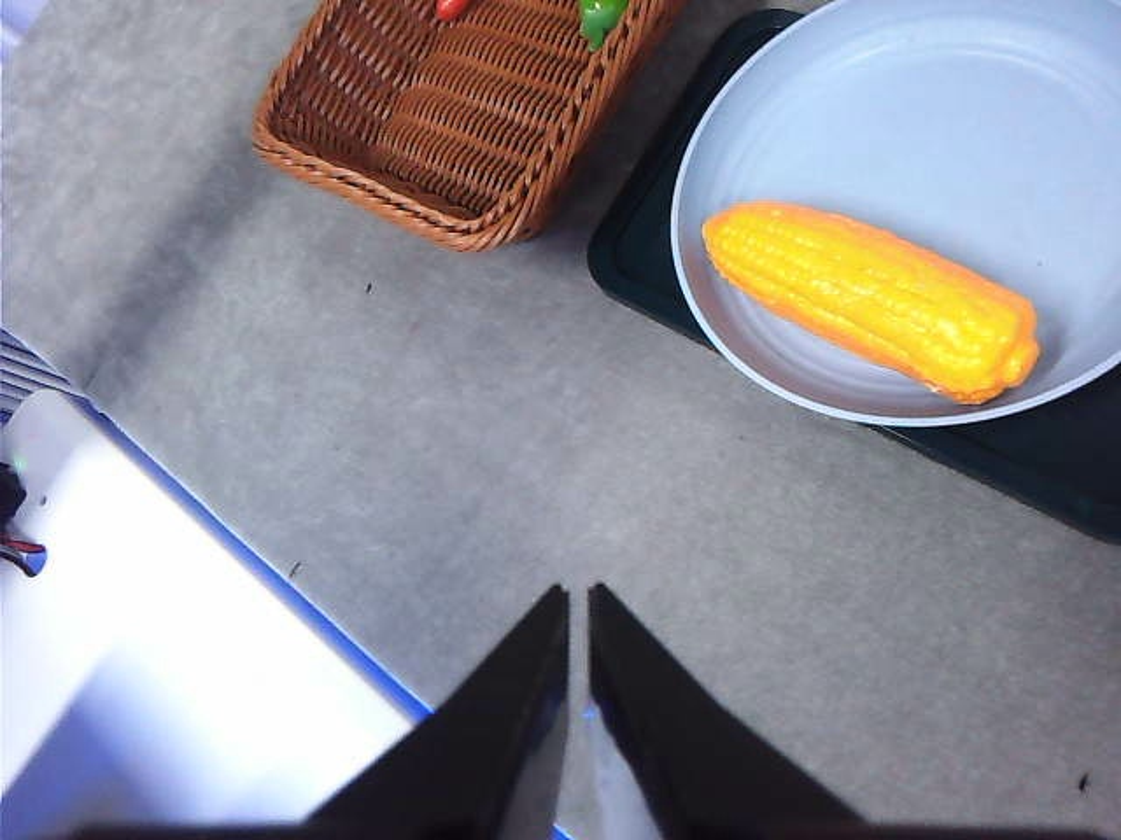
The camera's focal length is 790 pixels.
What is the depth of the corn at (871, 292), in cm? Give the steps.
Actual span ≈ 13.4 cm
Opposite edges: (714, 217), (1030, 368)
Span in the image = sqrt((1030 - 714)^2 + (368 - 217)^2) = 350 px
Distance = focal length * actual span / span in the image = 790 * 13.4 / 350 = 30.2 cm
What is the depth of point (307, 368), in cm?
44.7
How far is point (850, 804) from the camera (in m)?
0.285
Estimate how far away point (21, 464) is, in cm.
51.2
